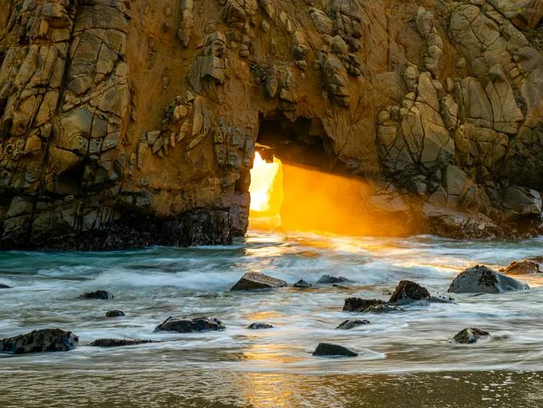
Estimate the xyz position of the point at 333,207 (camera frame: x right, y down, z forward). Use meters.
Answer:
(2.35, 0.13, 25.84)

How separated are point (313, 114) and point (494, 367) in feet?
57.9

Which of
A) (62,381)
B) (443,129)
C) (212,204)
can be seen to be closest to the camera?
(62,381)

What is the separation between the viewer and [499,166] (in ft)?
79.9

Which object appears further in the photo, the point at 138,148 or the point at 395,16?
the point at 395,16

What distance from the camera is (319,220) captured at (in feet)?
89.1

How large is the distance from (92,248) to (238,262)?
177 inches

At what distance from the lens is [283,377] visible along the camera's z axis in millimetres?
4960

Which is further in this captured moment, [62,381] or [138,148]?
[138,148]

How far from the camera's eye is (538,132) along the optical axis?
78.6 feet

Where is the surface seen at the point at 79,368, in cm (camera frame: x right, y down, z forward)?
(-155, 133, 548)

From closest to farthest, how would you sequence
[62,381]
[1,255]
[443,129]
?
[62,381]
[1,255]
[443,129]

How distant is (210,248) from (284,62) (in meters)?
6.66

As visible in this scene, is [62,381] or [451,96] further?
[451,96]

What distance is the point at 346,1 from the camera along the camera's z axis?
78.8 feet

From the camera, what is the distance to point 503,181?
2448cm

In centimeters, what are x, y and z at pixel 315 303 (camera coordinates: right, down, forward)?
(67, 152, 1032)

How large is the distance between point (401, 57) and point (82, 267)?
588 inches

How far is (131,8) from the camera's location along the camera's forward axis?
19.3 metres

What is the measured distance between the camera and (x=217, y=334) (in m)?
7.47

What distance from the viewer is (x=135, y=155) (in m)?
18.5

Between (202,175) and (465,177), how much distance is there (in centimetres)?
933

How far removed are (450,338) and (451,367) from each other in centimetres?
165
